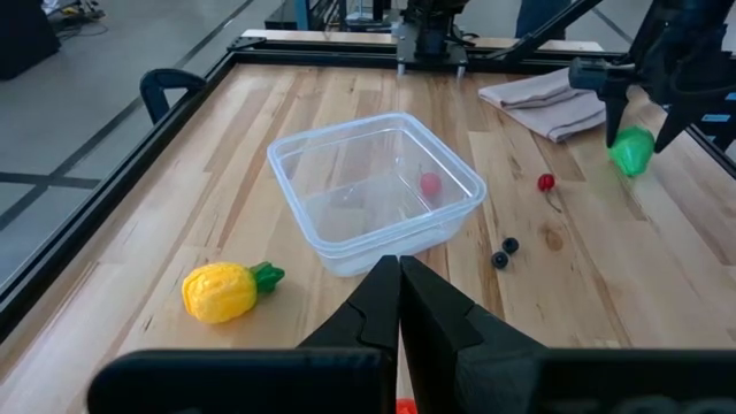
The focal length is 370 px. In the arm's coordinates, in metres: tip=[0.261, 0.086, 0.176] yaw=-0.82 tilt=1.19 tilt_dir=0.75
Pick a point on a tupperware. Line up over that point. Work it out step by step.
Tupperware: at (345, 130)
Spot straight below the gripper: below the image
Offset right in the image ~ -0.039 m
Offset up in the image ~ 0.299 m
Image right, in the arm's axes = (cos(yaw), sin(yaw)) = (cos(-0.82), sin(-0.82)) = (0.682, -0.731)
Image up, in the arm's axes = (-sin(yaw), cos(yaw)) = (0.731, 0.682)
Move = offset right * image right + offset up * image up = -0.039 * (0.682, -0.731) + 0.299 * (0.731, 0.682) = (0.192, 0.232) m
New position = tip + move = (0.261, 0.086) + (0.192, 0.232) = (0.453, 0.318) m
Length of the move = sqrt(0.192**2 + 0.232**2) = 0.301 m
Lined up before the move (within 0.02 m)? 0.301 >= 0.02, so no
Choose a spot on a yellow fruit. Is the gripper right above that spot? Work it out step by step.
Yellow fruit: at (221, 290)
Spot straight below the gripper: below the image
Offset right in the image ~ -0.127 m
Offset up in the image ~ 0.105 m
Image right, in the arm's axes = (cos(yaw), sin(yaw)) = (cos(-0.82), sin(-0.82)) = (0.682, -0.731)
Image up, in the arm's axes = (-sin(yaw), cos(yaw)) = (0.731, 0.682)
Move = offset right * image right + offset up * image up = -0.127 * (0.682, -0.731) + 0.105 * (0.731, 0.682) = (-0.010, 0.164) m
New position = tip + move = (0.261, 0.086) + (-0.010, 0.164) = (0.251, 0.250) m
Length of the move = sqrt((-0.010)**2 + 0.164**2) = 0.164 m
Lined up (within 0.02 m)? 0.164 >= 0.02, so no
